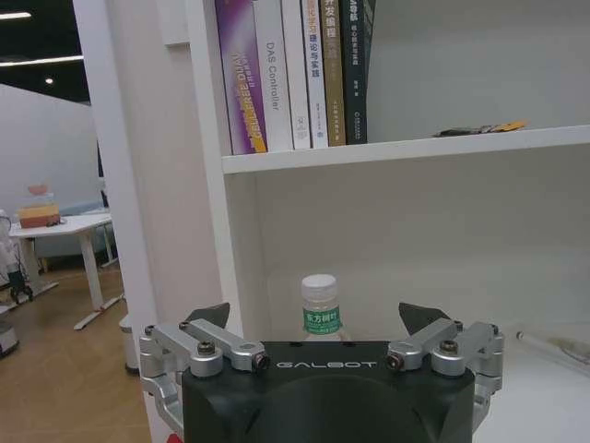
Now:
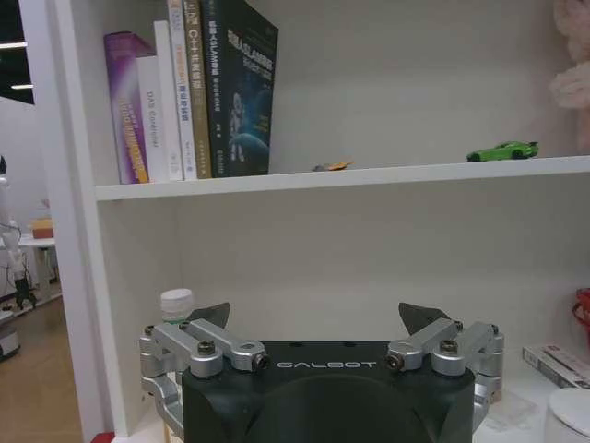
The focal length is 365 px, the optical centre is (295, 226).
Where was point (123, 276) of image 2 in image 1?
[241, 263]
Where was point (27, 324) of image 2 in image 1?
[21, 318]
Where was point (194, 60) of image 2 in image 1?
[327, 2]
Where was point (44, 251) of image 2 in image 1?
[31, 241]
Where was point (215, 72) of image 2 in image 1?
[353, 17]
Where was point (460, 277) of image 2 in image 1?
[564, 249]
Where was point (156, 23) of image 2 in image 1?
out of view
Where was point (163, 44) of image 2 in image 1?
out of view
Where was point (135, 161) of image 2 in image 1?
[251, 128]
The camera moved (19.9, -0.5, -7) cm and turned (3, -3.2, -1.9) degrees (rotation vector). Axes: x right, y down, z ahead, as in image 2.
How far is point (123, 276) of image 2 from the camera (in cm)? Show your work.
Same point in image 1: (241, 263)
Lens distortion: small
With the camera's turn undone = (241, 263) rotated by (-3, 3.2, 1.9) degrees = (260, 281)
Shift in x = 260 - 123 = 137 px
Pixels from centre = 260 - 295 = -35 px
Depth = (focal length × move right - pixels from centre × move ahead) / shift = (365 × 19.9 - (-35) × (-7)) / 137 = (7263.5 - 245) / 137 = 7018.5 / 137 = 51.2 cm
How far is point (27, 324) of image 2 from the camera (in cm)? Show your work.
Same point in image 1: (21, 318)
Lens distortion: small
With the camera's turn undone = (21, 318) rotated by (-3, 3.2, 1.9) degrees = (45, 326)
Shift in x = 45 - 27 = 18 px
Pixels from centre = 45 - 295 = -250 px
Depth = (focal length × move right - pixels from centre × move ahead) / shift = (365 × 19.9 - (-250) × (-7)) / 18 = (7263.5 - 1750) / 18 = 5513.5 / 18 = 306.3 cm
